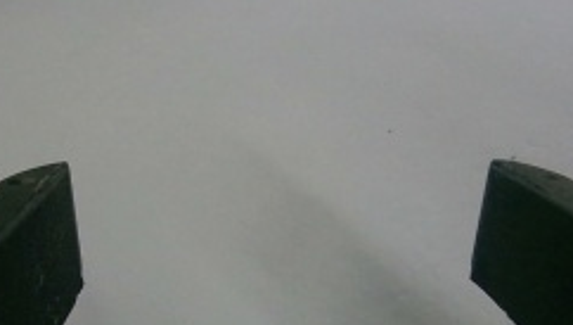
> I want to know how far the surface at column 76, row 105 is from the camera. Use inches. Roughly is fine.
8
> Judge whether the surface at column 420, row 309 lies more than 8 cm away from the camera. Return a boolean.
True
